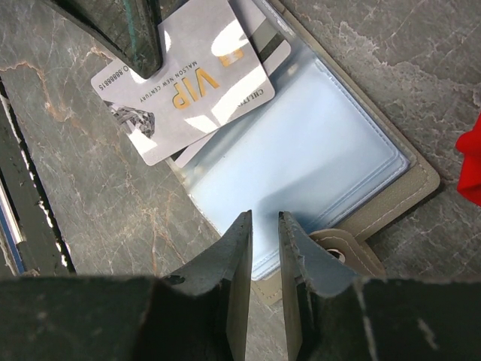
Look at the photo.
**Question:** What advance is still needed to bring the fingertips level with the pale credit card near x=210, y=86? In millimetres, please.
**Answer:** 50 mm.

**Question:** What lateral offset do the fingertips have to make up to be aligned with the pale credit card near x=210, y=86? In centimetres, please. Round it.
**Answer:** 3 cm to the left.

